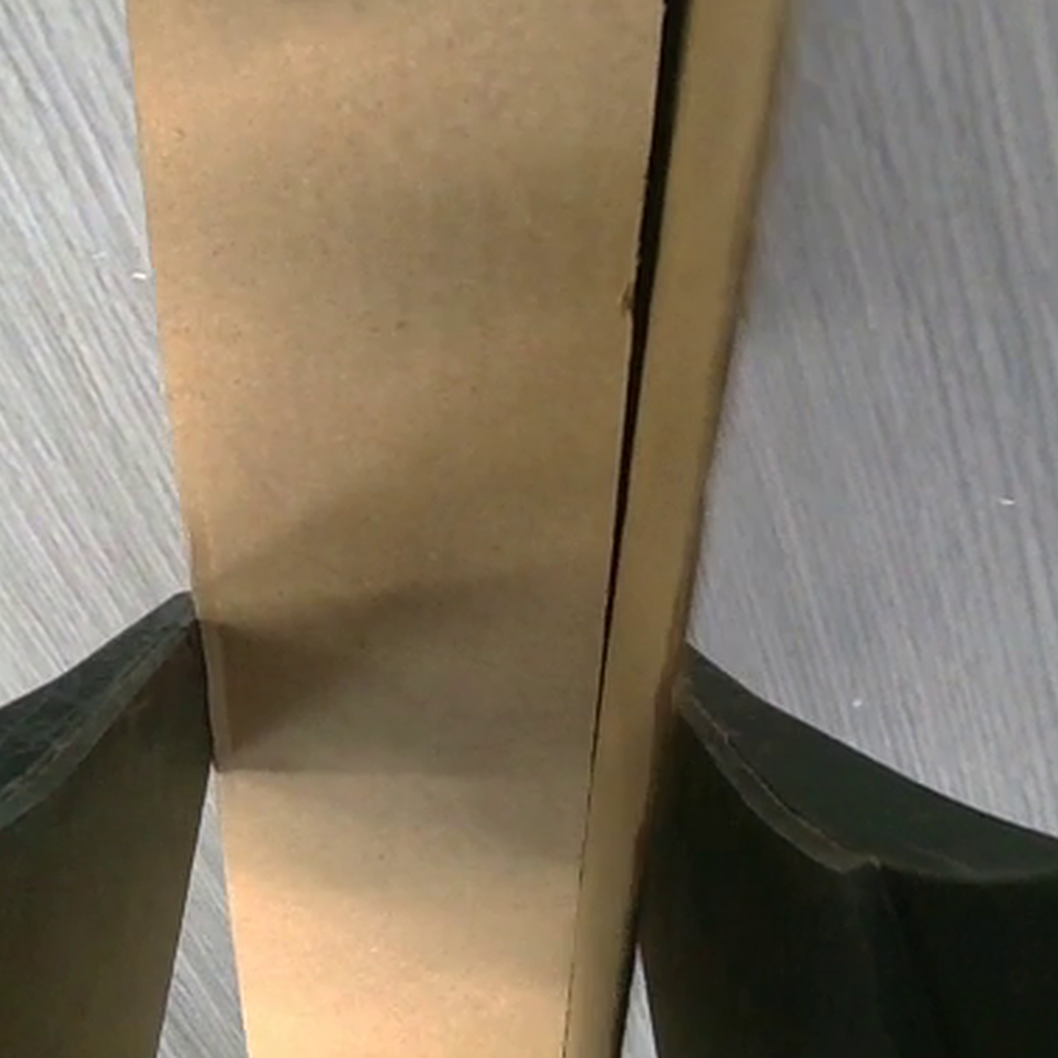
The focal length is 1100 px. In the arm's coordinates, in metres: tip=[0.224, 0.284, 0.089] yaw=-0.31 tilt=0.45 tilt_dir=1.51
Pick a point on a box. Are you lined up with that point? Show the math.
Box: at (454, 88)
Where the gripper would land: (409, 623)
Error right in the image ~ 0.007 m
Error up in the image ~ 0.072 m
Image right, in the arm's axes = (cos(yaw), sin(yaw)) = (cos(-0.31), sin(-0.31)) = (0.952, -0.305)
Image up, in the arm's axes = (-sin(yaw), cos(yaw)) = (0.305, 0.952)
Move = error right * image right + error up * image up = 0.007 * (0.952, -0.305) + 0.072 * (0.305, 0.952) = (0.029, 0.066) m
Target = tip + move = (0.224, 0.284) + (0.029, 0.066) = (0.253, 0.350) m
Length of the move = sqrt(0.029**2 + 0.066**2) = 0.072 m
Lined up (within 0.02 m)? 0.072 >= 0.02, so no
